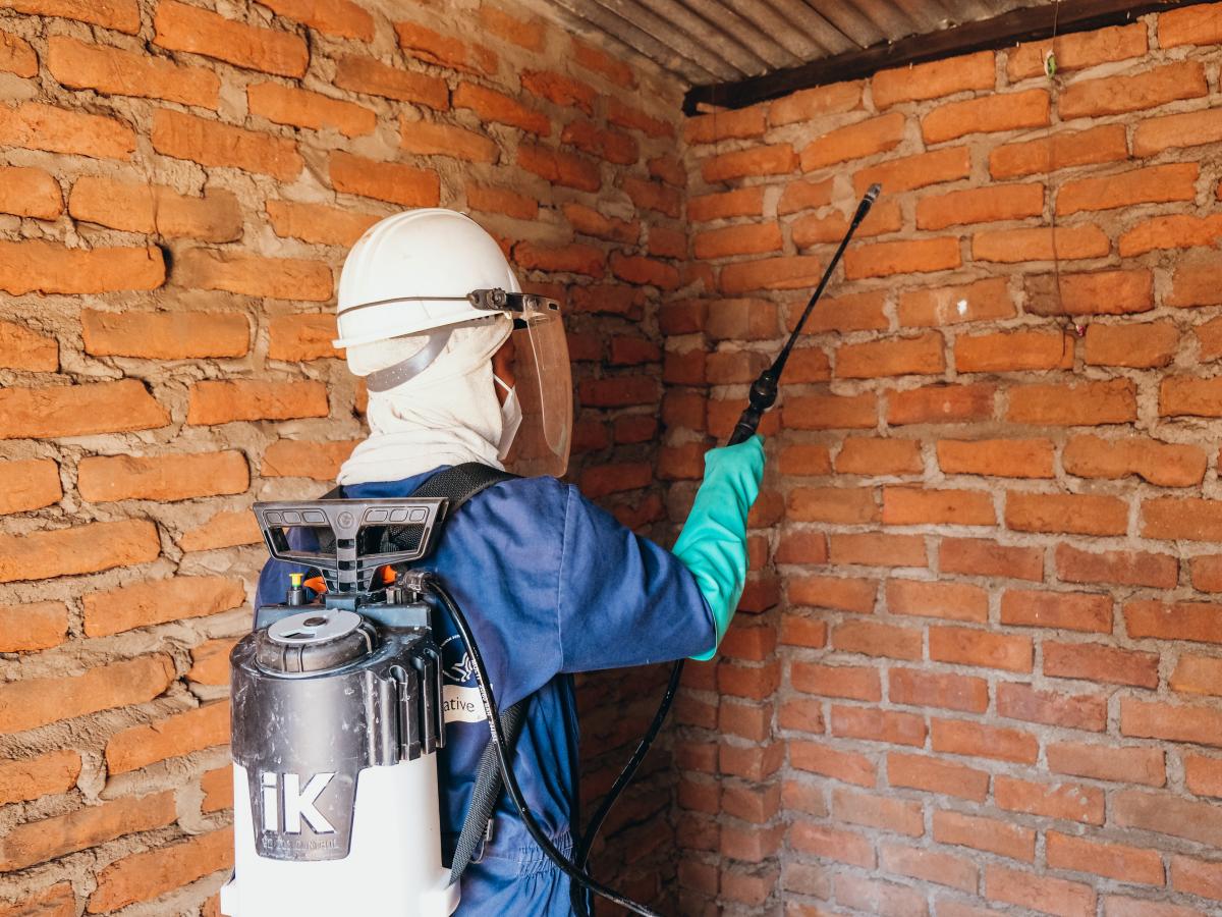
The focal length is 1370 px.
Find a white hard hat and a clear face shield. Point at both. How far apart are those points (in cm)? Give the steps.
White hard hat: pixel (417, 276), depth: about 184.1 cm
Clear face shield: pixel (537, 379), depth: about 198.5 cm
Difference in the image plane: about 20.0 cm
Depth difference = 198.5 - 184.1 = 14.4 cm
Straight-line distance = sqrt(difference in the image plane^2 + depth difference^2) = sqrt(20.0^2 + 14.4^2) = 24.6 cm
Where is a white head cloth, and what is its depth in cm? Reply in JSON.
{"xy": [430, 406], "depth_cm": 185.1}
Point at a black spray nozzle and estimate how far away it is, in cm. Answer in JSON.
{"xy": [776, 369], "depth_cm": 217.0}
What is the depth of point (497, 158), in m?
2.40
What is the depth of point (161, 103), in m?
1.90
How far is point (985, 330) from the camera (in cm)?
243.8
